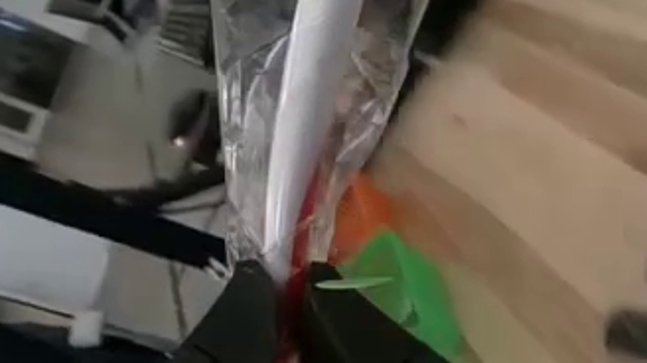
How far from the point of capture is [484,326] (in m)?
0.53

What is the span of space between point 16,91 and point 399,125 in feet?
15.13

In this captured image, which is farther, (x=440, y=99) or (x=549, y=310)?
(x=440, y=99)

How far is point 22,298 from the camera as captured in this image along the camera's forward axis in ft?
13.55

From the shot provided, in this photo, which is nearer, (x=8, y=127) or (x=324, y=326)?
(x=324, y=326)

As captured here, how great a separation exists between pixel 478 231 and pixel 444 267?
0.147 feet

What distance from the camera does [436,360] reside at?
0.07m

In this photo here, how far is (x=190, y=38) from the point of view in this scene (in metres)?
1.25

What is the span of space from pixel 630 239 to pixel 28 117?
4.91m

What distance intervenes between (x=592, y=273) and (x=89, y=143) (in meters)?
4.52

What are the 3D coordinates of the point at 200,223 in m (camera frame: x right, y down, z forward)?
(-0.149, 0.051, 0.756)

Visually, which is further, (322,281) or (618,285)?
(618,285)

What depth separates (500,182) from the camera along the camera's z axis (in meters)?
0.57

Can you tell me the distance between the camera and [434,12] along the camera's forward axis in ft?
2.34

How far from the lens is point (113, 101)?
4567 millimetres

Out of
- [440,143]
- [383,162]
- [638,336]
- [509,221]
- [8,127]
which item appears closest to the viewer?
[638,336]

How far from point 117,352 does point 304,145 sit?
181.5cm

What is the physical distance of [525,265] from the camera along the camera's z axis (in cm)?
51.7

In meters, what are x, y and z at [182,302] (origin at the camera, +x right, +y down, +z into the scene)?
(-0.748, 0.641, 3.313)

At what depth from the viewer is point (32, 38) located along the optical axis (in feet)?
15.10

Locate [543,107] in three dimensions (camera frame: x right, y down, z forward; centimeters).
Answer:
(17.7, -6.1, 55.8)

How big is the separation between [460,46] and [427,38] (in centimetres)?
4.7

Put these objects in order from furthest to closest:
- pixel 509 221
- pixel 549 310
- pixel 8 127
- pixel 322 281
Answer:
pixel 8 127 > pixel 509 221 > pixel 549 310 > pixel 322 281
